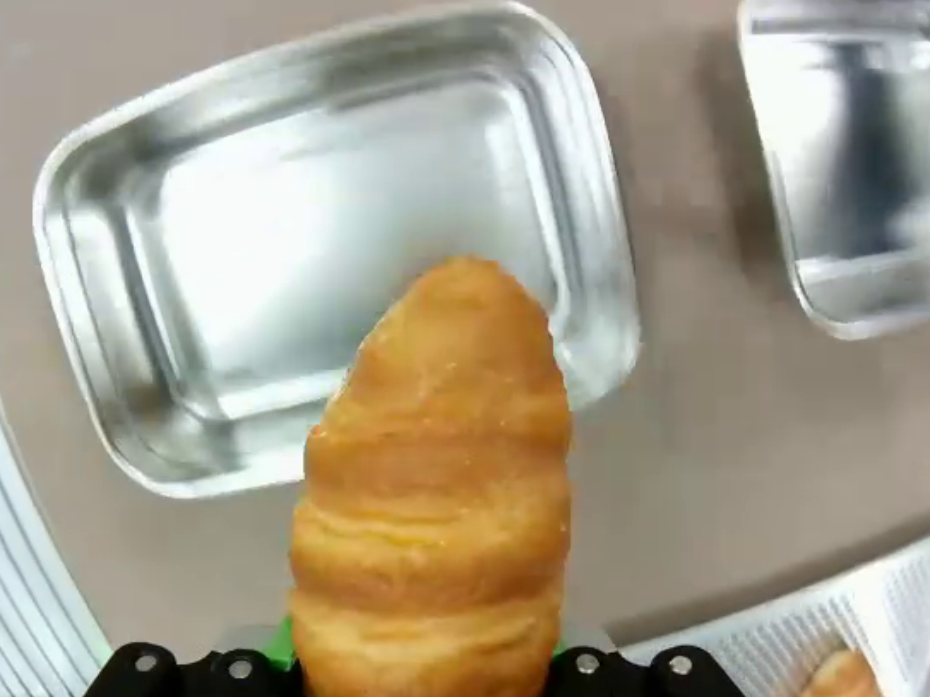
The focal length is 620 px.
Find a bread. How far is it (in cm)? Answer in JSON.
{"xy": [429, 550], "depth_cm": 9.5}
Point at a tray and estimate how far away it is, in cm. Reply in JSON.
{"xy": [235, 221], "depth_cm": 22.5}
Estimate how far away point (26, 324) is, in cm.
24.2
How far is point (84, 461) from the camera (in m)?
0.262
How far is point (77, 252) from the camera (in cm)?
19.1
